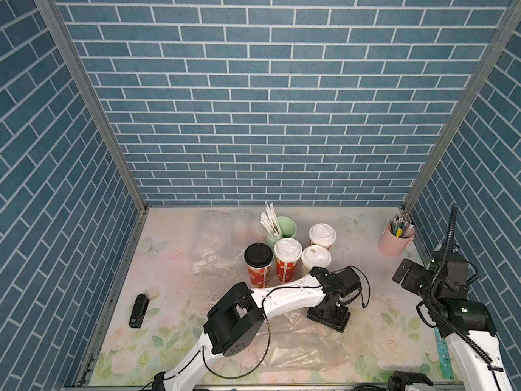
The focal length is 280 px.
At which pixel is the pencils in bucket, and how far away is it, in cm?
(402, 226), 96.5 cm
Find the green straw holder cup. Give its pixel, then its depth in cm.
(287, 225), 100.5 cm
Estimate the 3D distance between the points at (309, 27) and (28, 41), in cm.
70.0
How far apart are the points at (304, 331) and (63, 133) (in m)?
0.913
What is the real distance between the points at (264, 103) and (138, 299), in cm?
76.7
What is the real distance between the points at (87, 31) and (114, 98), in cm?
18.3
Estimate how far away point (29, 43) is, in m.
0.672
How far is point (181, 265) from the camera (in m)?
1.033
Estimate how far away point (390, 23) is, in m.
0.750
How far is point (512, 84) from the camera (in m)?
0.746
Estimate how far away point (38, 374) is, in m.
0.690
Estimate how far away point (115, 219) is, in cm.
105.8
